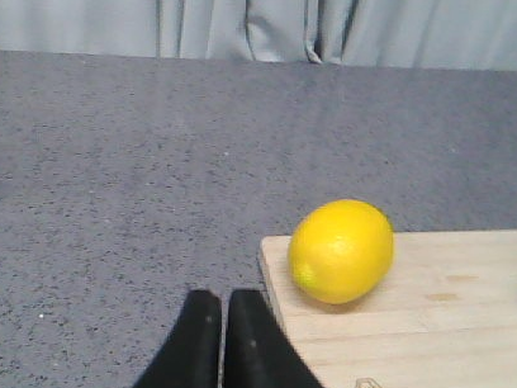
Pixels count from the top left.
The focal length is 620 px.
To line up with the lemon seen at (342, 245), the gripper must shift right.
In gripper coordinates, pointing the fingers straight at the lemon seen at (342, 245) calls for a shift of 80 millimeters to the right and 125 millimeters down.
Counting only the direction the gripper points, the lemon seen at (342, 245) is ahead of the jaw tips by 264 millimeters.
